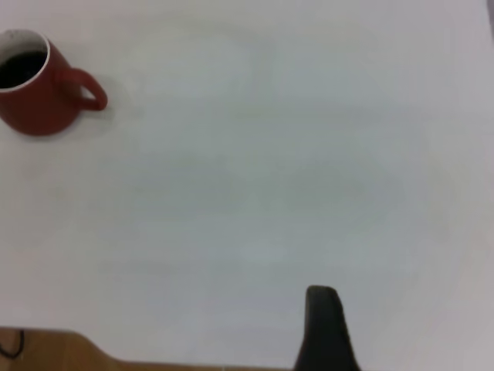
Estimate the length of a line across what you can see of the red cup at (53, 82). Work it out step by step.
Physical size ≈ 9.7 cm
Opposite edges: (53, 45), (53, 133)
Size in pixels = 133 - 45 = 88 px
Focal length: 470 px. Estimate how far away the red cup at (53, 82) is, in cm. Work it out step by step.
Distance from the camera = focal length * physical size / size in pixels = 470 * 9.7 / 88 = 51.8 cm
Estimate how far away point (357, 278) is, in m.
0.47
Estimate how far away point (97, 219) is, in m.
0.50
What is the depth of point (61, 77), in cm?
47.6
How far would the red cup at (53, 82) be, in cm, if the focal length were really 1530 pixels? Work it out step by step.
Distance from the camera = focal length * physical size / size in pixels = 1530 * 9.7 / 88 = 168.6 cm
